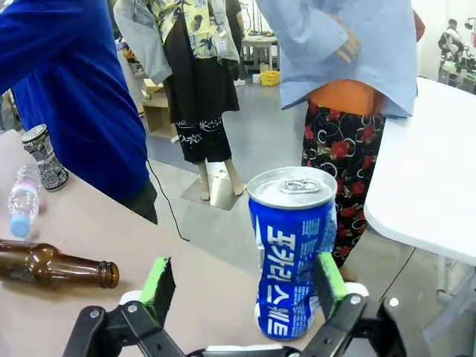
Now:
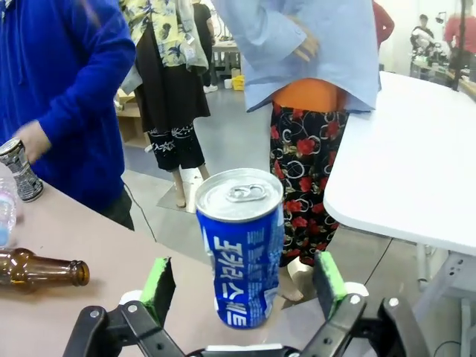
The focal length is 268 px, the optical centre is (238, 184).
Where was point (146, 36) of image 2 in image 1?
[177, 26]
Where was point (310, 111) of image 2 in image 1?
[347, 113]
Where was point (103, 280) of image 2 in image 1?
[133, 282]
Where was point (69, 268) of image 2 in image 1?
[98, 269]
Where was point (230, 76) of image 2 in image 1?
[258, 71]
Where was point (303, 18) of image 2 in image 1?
[344, 18]
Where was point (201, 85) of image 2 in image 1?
[231, 78]
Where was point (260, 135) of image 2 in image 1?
[288, 133]
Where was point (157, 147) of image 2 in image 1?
[184, 139]
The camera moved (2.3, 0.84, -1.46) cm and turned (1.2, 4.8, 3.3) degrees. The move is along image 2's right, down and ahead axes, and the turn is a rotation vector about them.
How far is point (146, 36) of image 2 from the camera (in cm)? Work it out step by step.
Match in image 1: (177, 26)
Lens distortion: too large to triangulate
Estimated depth ≈ 118.6 cm
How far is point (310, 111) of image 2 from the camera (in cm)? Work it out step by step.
Match in image 1: (347, 113)
Lens distortion: too large to triangulate
Estimated depth ≈ 63.1 cm
